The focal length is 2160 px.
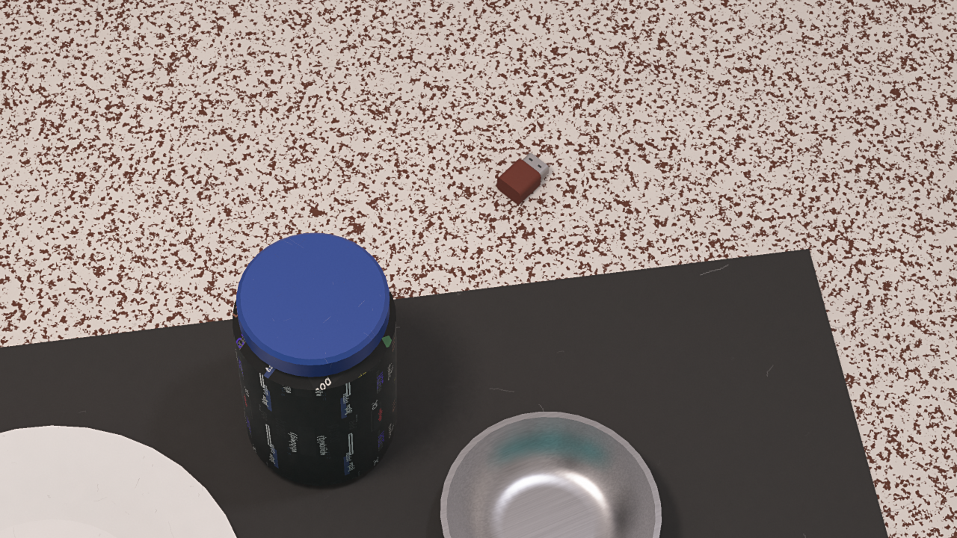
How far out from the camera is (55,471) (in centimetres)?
104.9

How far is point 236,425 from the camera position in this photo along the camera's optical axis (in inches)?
42.49

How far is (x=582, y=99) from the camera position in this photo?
3.899 feet

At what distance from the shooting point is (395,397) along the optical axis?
104.3cm

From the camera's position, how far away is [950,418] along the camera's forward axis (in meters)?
1.094

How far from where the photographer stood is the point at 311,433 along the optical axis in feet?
3.305

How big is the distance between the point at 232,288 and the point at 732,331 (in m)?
0.260

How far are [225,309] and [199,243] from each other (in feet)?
0.140

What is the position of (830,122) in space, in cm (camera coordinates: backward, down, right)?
(-118.5, -8.1, 19.3)

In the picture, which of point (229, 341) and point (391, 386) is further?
point (229, 341)

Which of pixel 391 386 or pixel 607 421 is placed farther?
pixel 607 421

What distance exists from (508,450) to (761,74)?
0.921 ft

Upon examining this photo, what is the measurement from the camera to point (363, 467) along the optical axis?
1056 mm

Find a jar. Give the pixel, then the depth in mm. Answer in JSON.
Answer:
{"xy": [317, 358], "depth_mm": 956}

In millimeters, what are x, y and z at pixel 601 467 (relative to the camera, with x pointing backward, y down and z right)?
(-1061, 97, 60)

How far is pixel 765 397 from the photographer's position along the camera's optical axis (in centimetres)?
109.6

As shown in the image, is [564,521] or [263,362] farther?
[564,521]

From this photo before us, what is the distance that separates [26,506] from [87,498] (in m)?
0.030
